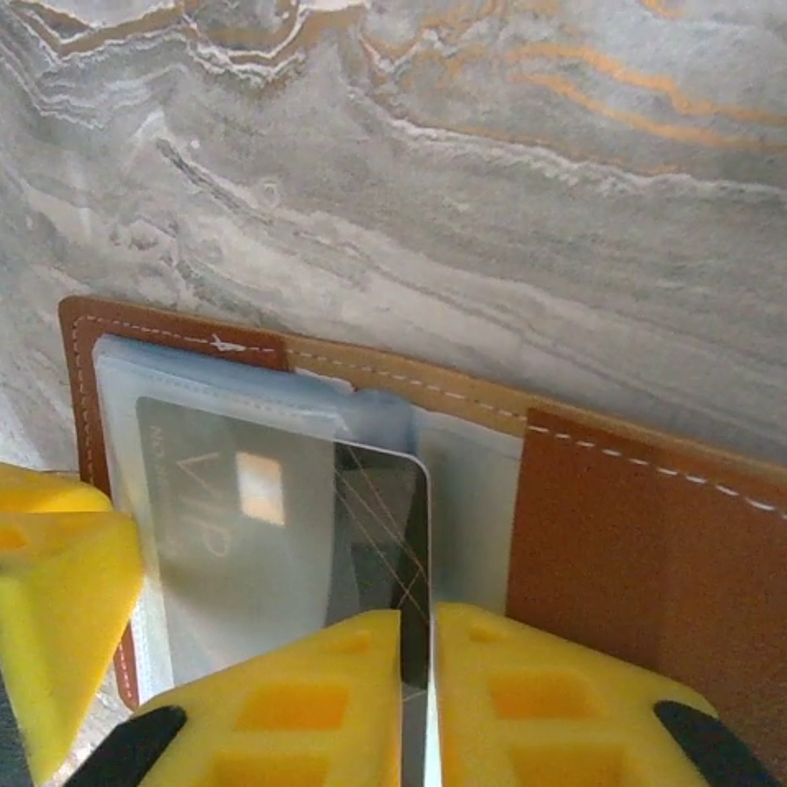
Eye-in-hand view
side shift to align with the dark grey credit card at 363,543 (inches; positive means right)	-0.3
camera-to-open brown card holder at 674,558 distance (inches)	2.9
the dark grey credit card at 363,543 forward separation from the fingertips along the gripper's axis (inches)	0.2
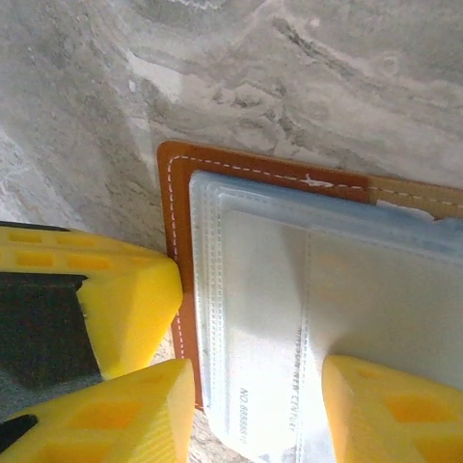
camera-to-pale cards at 265,290 distance (inches)	3.7
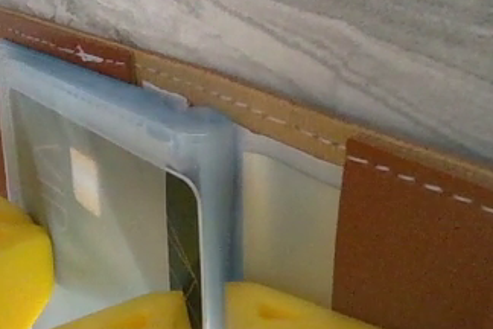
camera-to-leather at 454,255 distance (inches)	2.7
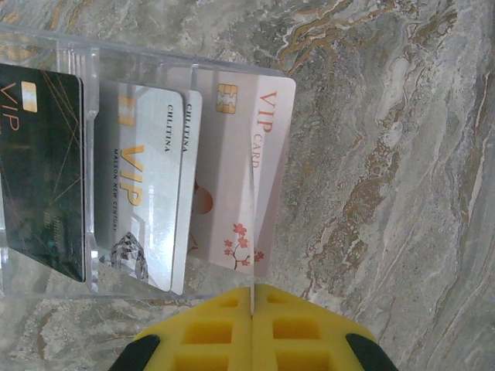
camera-to-dark card at 42,170 distance (inches)	4.4
